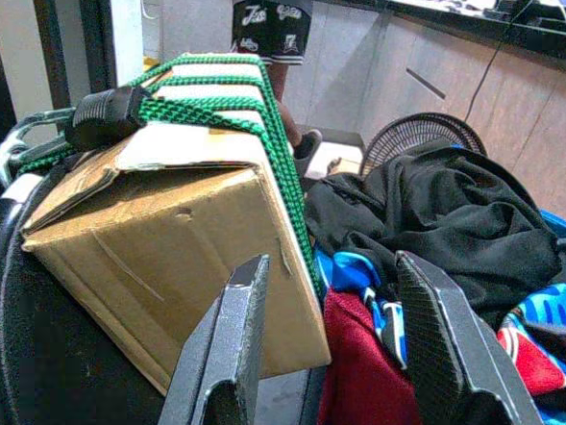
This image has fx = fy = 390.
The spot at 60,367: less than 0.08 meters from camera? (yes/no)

no

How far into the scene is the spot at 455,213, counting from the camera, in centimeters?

I'd estimate 30.1 centimeters.

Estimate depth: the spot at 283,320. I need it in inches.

It's 8.7 inches away.

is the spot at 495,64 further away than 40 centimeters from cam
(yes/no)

yes

